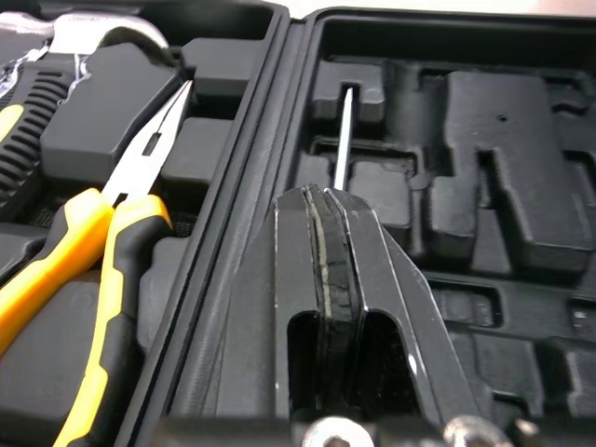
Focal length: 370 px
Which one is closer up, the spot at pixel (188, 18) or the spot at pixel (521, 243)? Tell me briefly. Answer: The spot at pixel (521, 243), I think.
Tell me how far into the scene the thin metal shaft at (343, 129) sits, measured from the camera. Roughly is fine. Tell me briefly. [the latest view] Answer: The thin metal shaft at (343, 129) sits about 15 cm away.
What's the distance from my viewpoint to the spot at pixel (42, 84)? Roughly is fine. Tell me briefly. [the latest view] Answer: The depth is 15 cm.
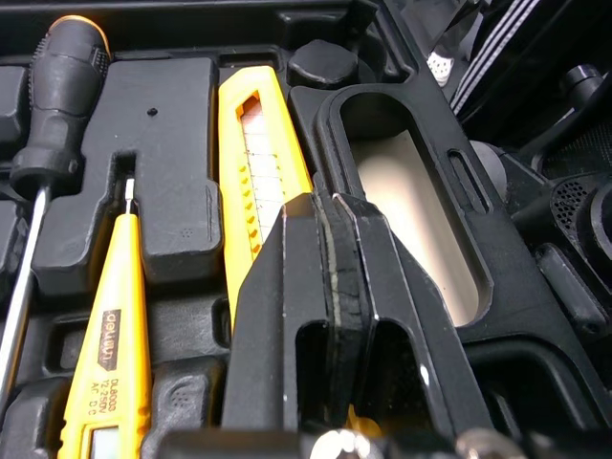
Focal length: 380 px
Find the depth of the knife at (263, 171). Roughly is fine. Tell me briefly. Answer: Close to 11 cm.
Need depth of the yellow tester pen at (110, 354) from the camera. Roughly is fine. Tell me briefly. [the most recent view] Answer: Roughly 8 cm from the viewpoint.
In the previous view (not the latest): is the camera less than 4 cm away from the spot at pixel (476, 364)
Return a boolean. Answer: false
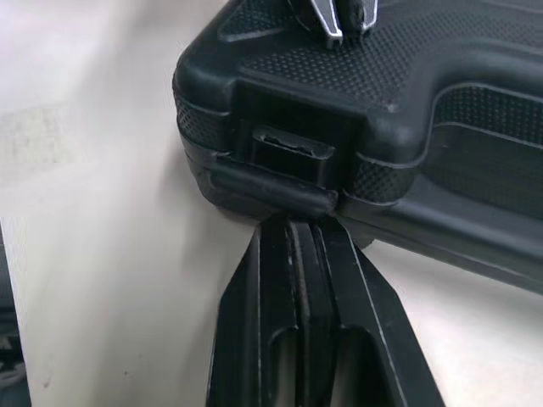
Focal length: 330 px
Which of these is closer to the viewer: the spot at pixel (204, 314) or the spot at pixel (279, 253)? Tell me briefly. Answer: The spot at pixel (279, 253) is closer.
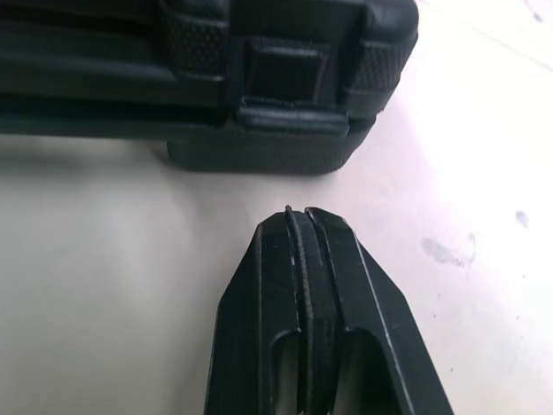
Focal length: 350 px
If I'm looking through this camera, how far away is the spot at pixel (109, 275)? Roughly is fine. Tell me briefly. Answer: 9 cm.
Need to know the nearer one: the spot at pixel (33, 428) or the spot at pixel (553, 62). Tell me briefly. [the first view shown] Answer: The nearer one is the spot at pixel (33, 428).
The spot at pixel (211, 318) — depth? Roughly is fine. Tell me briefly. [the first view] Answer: I'd say 10 cm.
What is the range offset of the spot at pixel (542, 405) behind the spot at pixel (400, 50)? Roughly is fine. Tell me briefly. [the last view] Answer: Estimated 3 cm.
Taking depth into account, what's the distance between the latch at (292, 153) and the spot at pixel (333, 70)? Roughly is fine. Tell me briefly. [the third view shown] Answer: Estimated: 2 cm.
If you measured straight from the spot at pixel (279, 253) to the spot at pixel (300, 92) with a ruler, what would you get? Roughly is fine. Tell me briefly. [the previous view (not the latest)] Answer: They're about 3 cm apart.
